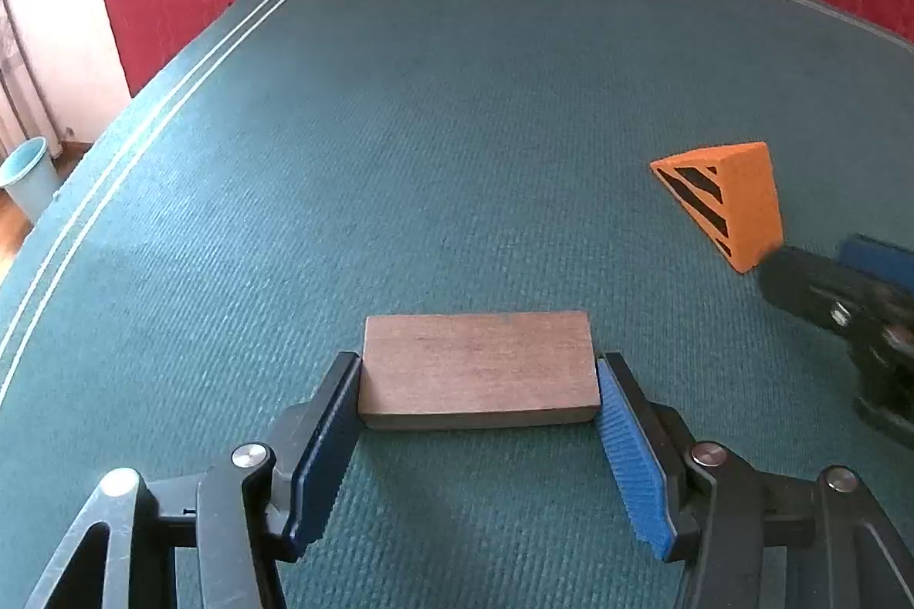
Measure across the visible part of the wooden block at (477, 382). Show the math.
True size ≈ 2.9 cm
Opposite edges: (476, 314), (479, 427)
Size in pixels = sqrt((479 - 476)^2 + (427 - 314)^2) = 113 px
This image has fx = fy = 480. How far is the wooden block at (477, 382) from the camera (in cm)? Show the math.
Distance from the camera = focal length * true size / size in pixels = 480 * 2.9 / 113 = 12.3 cm
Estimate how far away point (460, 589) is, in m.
0.09
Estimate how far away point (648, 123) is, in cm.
20.3
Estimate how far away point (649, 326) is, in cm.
13.8
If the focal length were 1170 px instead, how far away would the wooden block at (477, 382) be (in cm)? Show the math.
Distance from the camera = focal length * true size / size in pixels = 1170 * 2.9 / 113 = 30.0 cm
